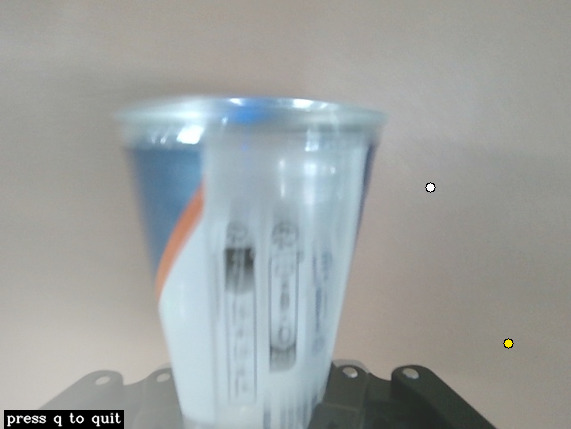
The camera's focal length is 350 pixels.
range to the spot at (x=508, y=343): 35.2 cm
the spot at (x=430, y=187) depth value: 31.1 cm
